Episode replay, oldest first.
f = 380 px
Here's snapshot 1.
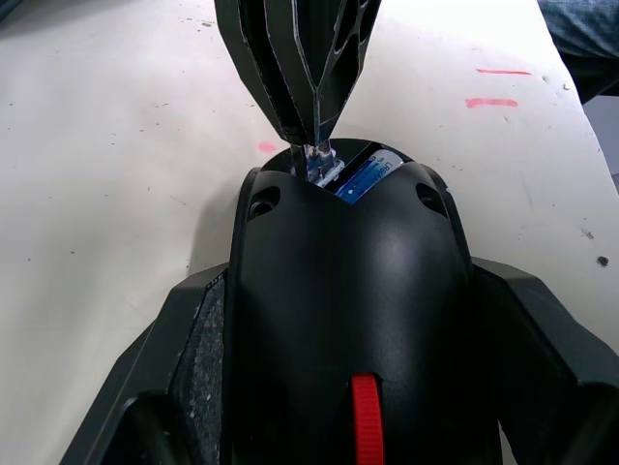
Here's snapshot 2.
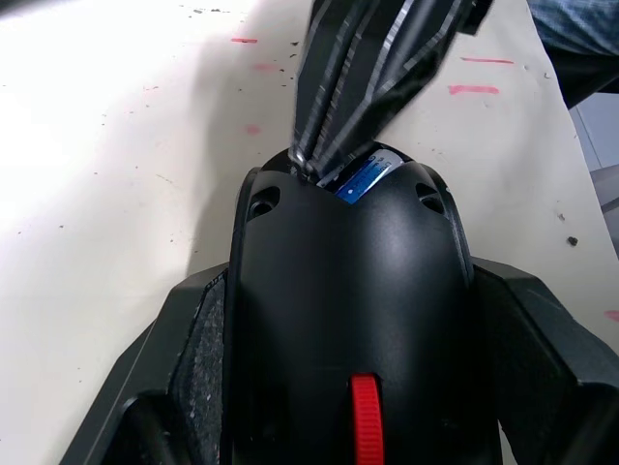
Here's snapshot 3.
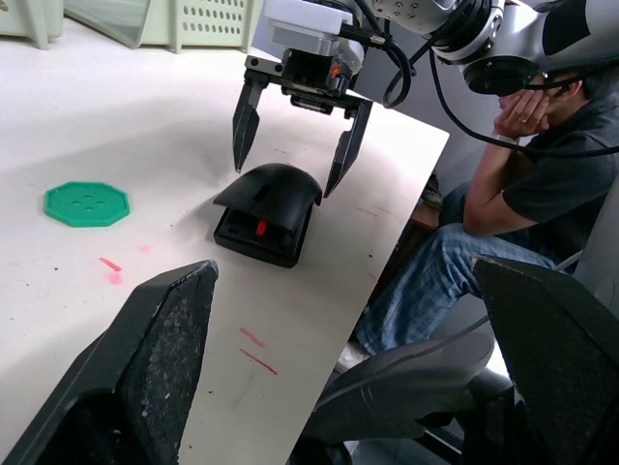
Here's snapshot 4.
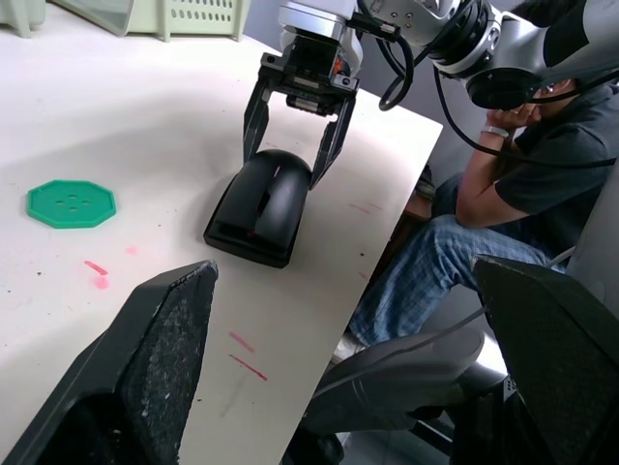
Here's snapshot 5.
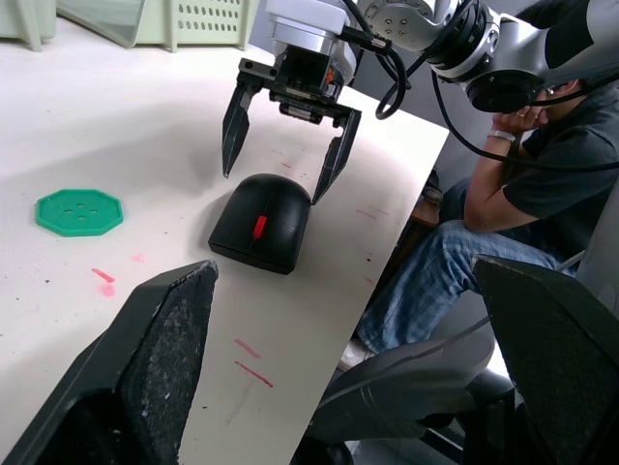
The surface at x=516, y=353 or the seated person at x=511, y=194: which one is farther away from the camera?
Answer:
seated person at x=511, y=194
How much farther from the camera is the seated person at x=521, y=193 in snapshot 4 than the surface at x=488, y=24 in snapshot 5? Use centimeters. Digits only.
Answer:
50.4
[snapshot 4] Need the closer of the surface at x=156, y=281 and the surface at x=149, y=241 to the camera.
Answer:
surface at x=156, y=281
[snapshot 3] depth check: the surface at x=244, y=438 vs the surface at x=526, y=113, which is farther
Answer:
surface at x=526, y=113
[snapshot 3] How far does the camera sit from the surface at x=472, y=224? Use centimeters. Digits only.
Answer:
93.0
